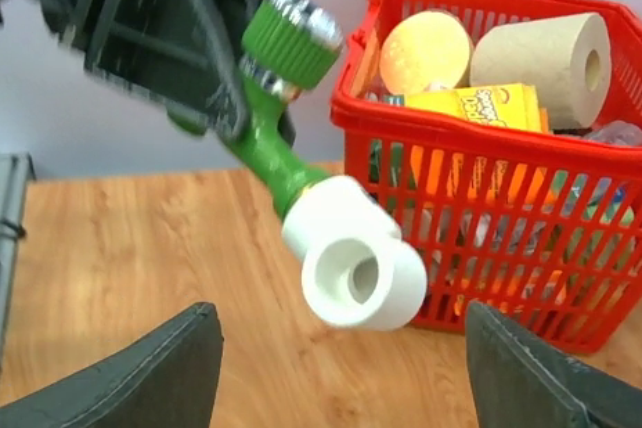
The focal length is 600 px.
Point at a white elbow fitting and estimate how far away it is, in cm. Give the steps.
Pixel: (364, 274)
Edges: (303, 194), (397, 327)
Size in pixels = √((397 − 303)² + (327 − 194)²) = 163 px
Real size ≈ 5.9 cm
Distance from the camera = focal length × real size / size in pixels = 600 × 5.9 / 163 = 21.7 cm
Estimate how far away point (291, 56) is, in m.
0.238
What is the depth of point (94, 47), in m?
0.263
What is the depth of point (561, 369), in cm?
10.0
